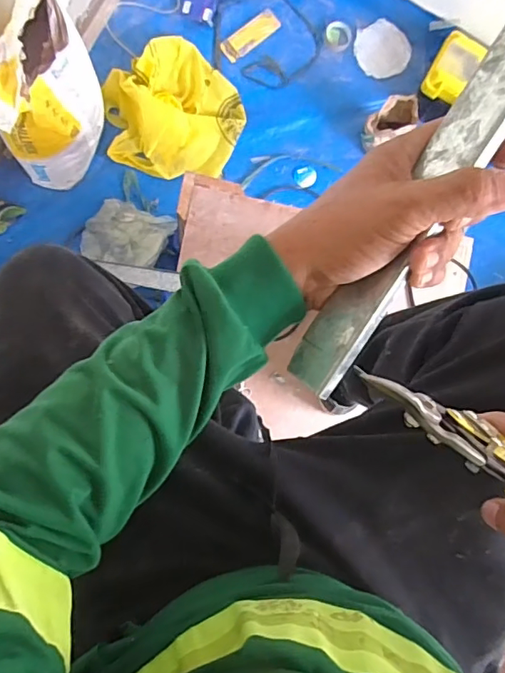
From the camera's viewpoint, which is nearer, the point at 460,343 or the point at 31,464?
the point at 31,464

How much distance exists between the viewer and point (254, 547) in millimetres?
448

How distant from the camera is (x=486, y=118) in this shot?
1.004 ft

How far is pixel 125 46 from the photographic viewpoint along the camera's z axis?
58.94 inches

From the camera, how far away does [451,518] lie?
467 mm

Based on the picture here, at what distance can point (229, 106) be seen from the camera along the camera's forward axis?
61.76 inches

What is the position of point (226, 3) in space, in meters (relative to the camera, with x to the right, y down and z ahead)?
(-0.078, -0.964, 1.571)

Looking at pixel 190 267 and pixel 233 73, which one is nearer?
pixel 190 267

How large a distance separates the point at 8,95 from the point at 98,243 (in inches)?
19.41

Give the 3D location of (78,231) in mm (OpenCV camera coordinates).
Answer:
(-504, -299, 1505)

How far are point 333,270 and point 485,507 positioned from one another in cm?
22.7

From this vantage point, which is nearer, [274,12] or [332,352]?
[332,352]

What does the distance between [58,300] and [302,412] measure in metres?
0.560

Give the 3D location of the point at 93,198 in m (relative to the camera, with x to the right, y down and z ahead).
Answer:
(-0.464, -0.397, 1.527)

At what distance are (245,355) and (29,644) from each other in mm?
190

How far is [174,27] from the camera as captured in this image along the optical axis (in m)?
1.555

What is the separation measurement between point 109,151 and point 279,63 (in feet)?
1.906

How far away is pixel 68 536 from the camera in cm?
30.0

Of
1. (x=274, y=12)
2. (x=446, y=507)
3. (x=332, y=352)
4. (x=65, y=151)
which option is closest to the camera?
(x=332, y=352)

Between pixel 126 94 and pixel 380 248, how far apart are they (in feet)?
4.523

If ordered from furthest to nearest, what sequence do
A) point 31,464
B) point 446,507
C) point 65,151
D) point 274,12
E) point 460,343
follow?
point 274,12 → point 65,151 → point 460,343 → point 446,507 → point 31,464

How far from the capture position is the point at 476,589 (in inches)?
18.13

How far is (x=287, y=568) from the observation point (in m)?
0.411
